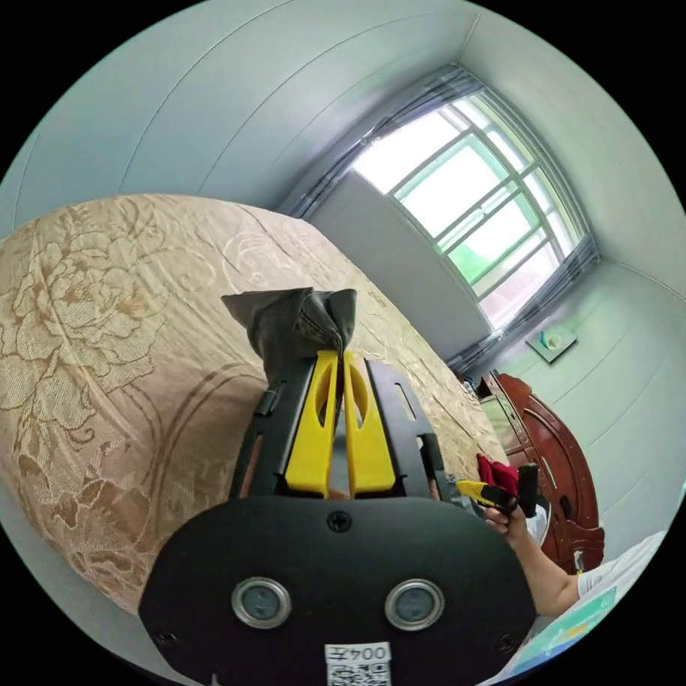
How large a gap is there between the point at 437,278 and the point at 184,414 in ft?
8.253

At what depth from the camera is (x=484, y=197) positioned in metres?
1.827

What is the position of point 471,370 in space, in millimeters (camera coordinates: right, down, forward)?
(1717, 340, 2536)

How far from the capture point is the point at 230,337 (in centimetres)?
33.6

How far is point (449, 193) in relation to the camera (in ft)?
6.350

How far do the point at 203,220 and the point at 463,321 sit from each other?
8.835 feet

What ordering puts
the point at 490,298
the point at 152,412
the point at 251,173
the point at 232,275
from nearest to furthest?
the point at 152,412
the point at 232,275
the point at 251,173
the point at 490,298

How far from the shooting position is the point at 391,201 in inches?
79.89

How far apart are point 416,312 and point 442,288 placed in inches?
16.04

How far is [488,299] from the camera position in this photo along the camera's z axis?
93.18 inches

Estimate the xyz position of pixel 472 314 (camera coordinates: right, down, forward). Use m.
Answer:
(1.594, -0.371, 2.337)

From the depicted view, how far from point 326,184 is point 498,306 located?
2587mm

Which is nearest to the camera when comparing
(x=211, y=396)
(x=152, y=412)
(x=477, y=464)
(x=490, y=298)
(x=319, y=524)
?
(x=319, y=524)

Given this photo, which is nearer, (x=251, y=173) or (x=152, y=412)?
(x=152, y=412)

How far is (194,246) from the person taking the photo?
39.1 centimetres

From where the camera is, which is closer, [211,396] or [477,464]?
[211,396]

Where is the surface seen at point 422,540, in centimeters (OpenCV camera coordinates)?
(2.1, 5.1, 3.8)

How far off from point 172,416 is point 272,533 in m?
0.236

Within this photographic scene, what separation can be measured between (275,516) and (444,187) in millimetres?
2885

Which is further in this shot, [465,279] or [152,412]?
[465,279]

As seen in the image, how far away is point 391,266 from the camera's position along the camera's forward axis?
225.0 centimetres

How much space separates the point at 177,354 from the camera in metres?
0.242

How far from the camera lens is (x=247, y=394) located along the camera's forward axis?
285mm
